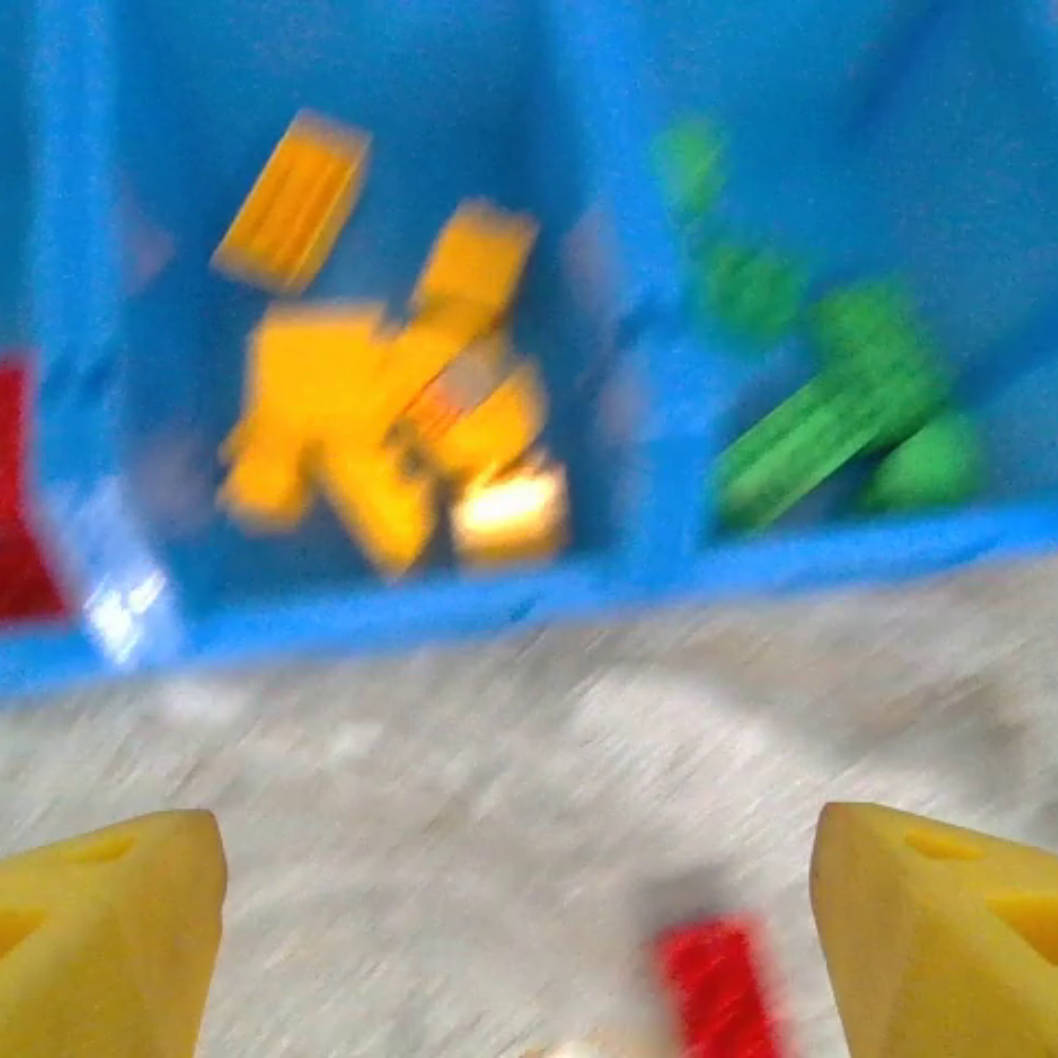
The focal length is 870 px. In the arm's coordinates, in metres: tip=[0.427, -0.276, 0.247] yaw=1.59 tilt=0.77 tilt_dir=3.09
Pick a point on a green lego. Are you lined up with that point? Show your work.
Green lego: at (935, 468)
Going straight down, the gripper lands at: (468, 833)
Gap right in the image ≈ 0.166 m
Gap up in the image ≈ 0.124 m
Image right, in the arm's axes = (cos(yaw), sin(yaw)) = (cos(1.59), sin(1.59)) = (-0.019, 1.000)
Image up, in the arm's axes = (-sin(yaw), cos(yaw)) = (-1.000, -0.019)
Move = gap right × image right + gap up × image up = 0.166 × (-0.019, 1.000) + 0.124 × (-1.000, -0.019) = (-0.127, 0.164) m
New position = tip + move = (0.427, -0.276) + (-0.127, 0.164) = (0.300, -0.112) m
Length of the move = √((-0.127)² + 0.164²) = 0.207 m
Lined up (within 0.02 m)? 0.207 ≥ 0.02, so no
